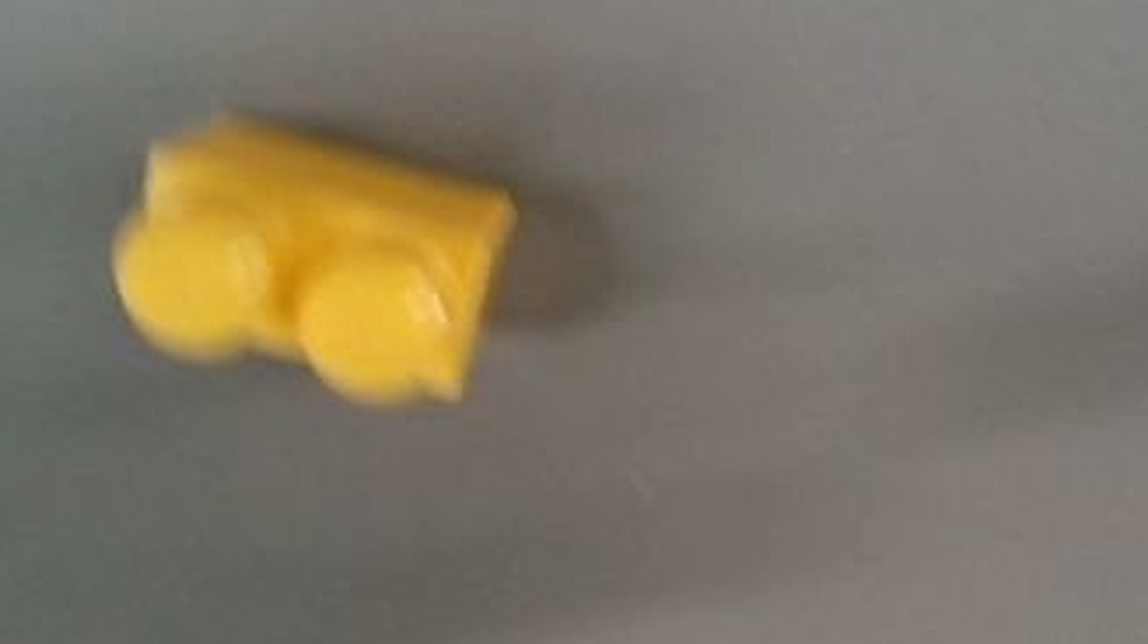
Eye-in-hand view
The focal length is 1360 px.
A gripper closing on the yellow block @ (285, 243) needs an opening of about 6.2 centimeters.
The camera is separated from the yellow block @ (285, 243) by 24.8 centimeters.
